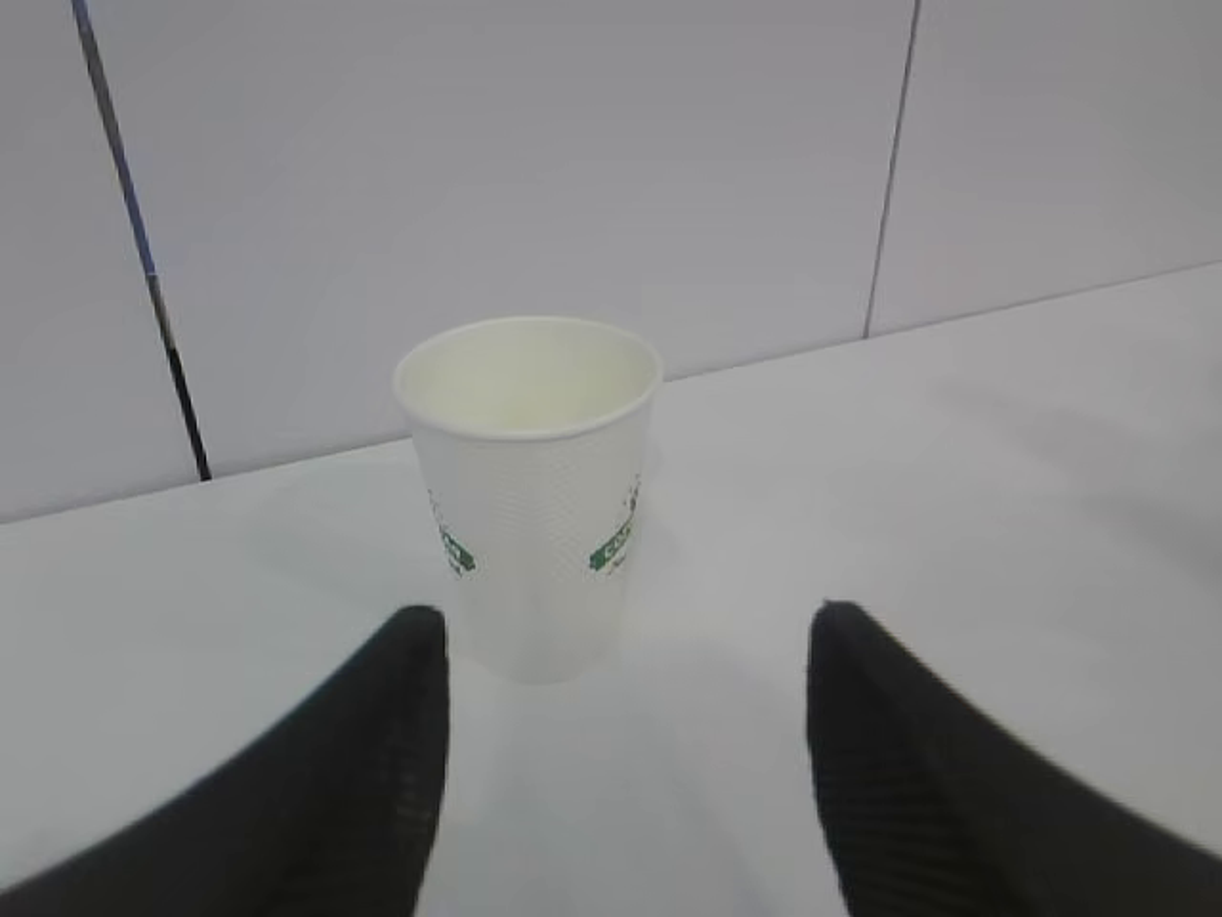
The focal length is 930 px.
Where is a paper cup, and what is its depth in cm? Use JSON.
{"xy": [527, 409], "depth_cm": 38.0}
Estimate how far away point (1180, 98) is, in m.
0.695
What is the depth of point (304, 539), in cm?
45.5
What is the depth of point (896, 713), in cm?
9.0
